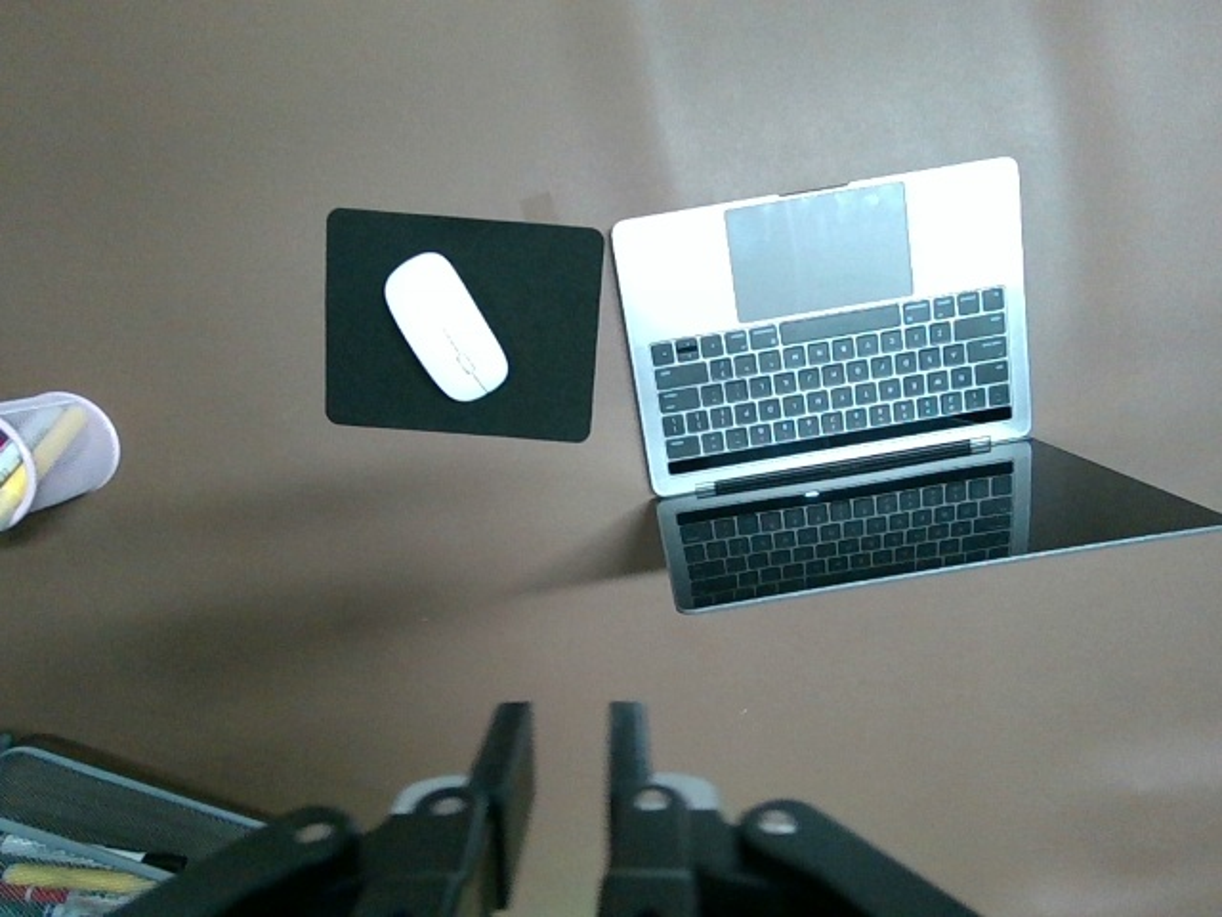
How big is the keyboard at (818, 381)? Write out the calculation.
True size: about 27.2 cm
Opposite edges: (659, 408), (1007, 350)
Apparent size = sqrt((1007 - 659)^2 + (408 - 350)^2) = 353 px
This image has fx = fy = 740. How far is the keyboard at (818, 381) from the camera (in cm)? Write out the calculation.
Depth = focal length * true size / apparent size = 740 * 27.2 / 353 = 57.0 cm
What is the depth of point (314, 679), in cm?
61.5
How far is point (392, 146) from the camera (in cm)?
53.4
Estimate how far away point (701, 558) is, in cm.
45.6
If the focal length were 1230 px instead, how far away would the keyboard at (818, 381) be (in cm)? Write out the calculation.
Depth = focal length * true size / apparent size = 1230 * 27.2 / 353 = 94.8 cm
